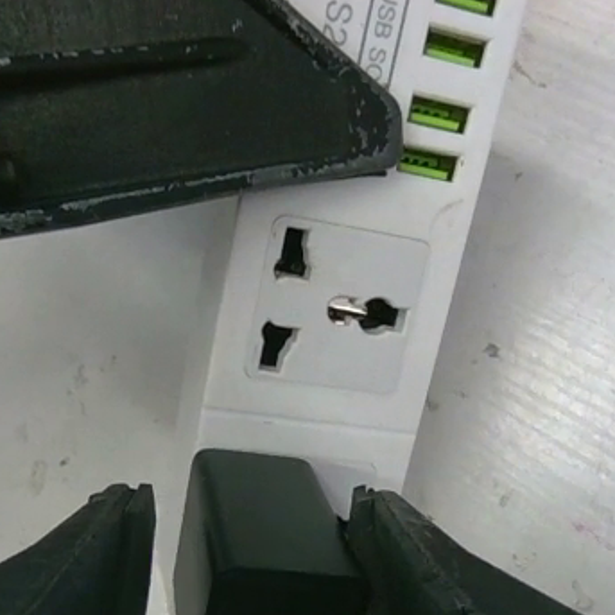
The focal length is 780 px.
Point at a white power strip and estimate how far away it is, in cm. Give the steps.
Position in the image: (330, 273)
Endpoints: (221, 251), (450, 304)
Size in pixels = √((450 - 221)² + (304 - 251)²) = 235 px
True size ≈ 4.8 cm
Depth = focal length · true size / size in pixels = 780 · 4.8 / 235 = 15.9 cm
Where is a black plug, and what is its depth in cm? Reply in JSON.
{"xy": [273, 596], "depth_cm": 12.4}
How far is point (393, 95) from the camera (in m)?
0.15
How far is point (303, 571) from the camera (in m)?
0.12
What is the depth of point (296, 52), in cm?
13.5
